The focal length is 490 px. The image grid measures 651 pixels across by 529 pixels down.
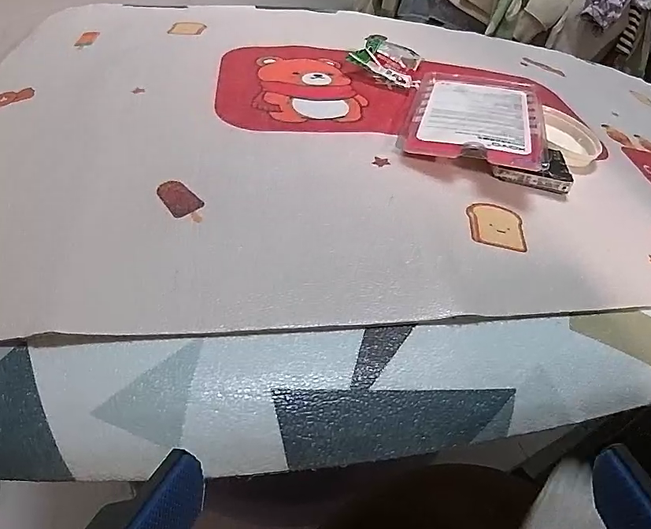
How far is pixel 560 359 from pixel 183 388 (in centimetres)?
19.6

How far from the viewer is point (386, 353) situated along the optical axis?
22.9 cm

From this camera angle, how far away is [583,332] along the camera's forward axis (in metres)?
0.25

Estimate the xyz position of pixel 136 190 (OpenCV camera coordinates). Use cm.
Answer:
(-11.9, -4.8, 28.7)

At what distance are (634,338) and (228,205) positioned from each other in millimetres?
264

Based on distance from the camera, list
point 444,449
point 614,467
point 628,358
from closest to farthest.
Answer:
point 614,467 → point 444,449 → point 628,358

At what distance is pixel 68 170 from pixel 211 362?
0.600ft

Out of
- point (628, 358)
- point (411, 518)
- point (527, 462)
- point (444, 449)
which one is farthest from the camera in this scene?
point (527, 462)

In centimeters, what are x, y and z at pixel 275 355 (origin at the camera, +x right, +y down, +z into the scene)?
(-2.3, 4.2, 22.1)

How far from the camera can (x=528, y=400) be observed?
0.23 metres

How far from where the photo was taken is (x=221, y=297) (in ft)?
0.78

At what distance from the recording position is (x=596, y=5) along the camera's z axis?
2.483ft

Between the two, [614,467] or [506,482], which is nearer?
[614,467]

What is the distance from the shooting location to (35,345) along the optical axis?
0.674 feet

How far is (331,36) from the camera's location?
521mm

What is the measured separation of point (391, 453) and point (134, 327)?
0.14 meters

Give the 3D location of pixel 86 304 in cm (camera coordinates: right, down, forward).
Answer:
(-12.2, 1.7, 22.5)

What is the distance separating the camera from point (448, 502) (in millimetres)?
377

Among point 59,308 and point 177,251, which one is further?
point 177,251

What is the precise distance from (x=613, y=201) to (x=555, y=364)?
0.20m

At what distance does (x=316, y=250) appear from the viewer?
26.9cm

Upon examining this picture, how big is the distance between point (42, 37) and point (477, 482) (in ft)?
2.11

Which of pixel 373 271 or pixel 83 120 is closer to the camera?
pixel 373 271
